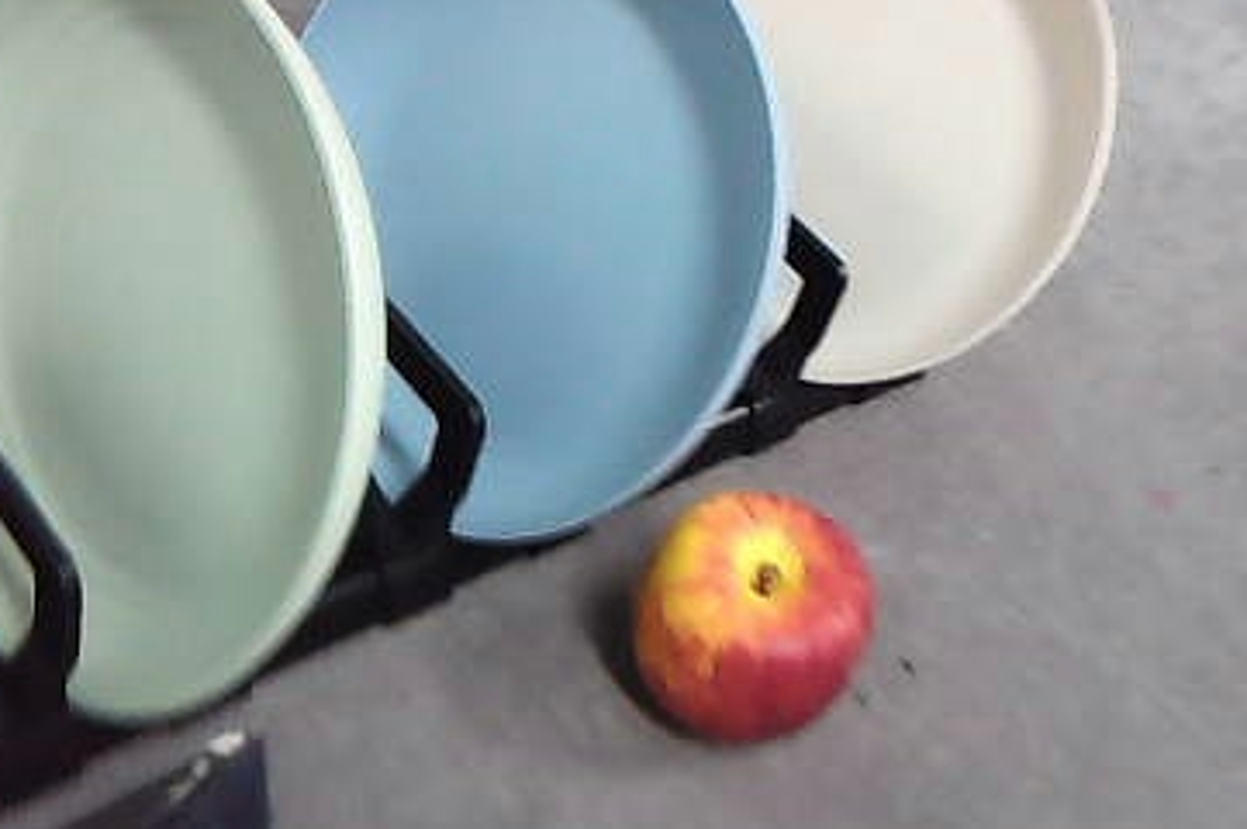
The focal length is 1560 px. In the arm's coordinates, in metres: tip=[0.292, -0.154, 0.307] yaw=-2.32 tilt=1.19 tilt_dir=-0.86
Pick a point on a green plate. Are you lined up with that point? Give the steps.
Green plate: pixel (115, 291)
Spot straight below the gripper: below the image
Error right in the image ≈ -0.146 m
Error up in the image ≈ 0.279 m
Image right, in the arm's axes = (cos(yaw), sin(yaw)) = (cos(-2.32), sin(-2.32)) = (-0.681, -0.732)
Image up, in the arm's axes = (-sin(yaw), cos(yaw)) = (0.732, -0.681)
Move = error right · image right + error up · image up = -0.146 · (-0.681, -0.732) + 0.279 · (0.732, -0.681) = (0.304, -0.083) m
New position = tip + move = (0.292, -0.154) + (0.304, -0.083) = (0.596, -0.237) m
Distance to move = √(0.304² + (-0.083)²) = 0.315 m
Lined up (within 0.02 m)? 0.315 ≥ 0.02, so no
